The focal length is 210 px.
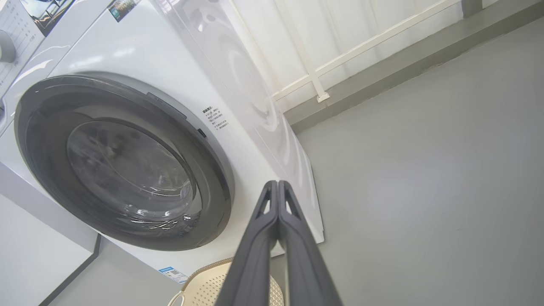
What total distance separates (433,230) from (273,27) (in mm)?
1227

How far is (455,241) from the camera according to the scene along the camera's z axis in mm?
454

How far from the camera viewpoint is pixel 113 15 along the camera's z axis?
0.304m

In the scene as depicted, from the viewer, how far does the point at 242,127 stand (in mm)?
408

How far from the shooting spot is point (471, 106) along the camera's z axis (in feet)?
2.329

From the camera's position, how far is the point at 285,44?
1.211 metres

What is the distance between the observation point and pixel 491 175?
20.17 inches

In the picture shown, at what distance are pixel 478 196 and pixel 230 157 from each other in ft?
1.994

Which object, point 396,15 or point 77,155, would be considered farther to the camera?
point 396,15

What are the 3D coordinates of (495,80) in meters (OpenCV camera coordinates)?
(0.849, -0.341, 0.740)

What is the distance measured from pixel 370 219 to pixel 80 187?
786 mm

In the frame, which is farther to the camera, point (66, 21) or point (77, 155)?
point (77, 155)

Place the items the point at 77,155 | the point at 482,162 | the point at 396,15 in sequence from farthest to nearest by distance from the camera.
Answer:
the point at 396,15, the point at 482,162, the point at 77,155

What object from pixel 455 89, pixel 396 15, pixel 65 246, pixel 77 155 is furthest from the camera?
pixel 65 246

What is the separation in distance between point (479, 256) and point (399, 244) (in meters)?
0.152

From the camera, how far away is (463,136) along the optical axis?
2.108 feet

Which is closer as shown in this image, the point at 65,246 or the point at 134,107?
the point at 134,107

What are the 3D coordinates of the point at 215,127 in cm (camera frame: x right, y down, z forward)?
(-10.8, -8.4, 40.7)

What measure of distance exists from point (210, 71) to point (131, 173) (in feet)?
1.061

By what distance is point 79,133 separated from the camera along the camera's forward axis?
427 mm

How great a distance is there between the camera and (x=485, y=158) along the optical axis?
0.551 metres

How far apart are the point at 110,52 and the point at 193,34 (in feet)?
0.456

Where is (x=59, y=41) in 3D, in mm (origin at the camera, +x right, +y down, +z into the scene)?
(-350, -214, 326)
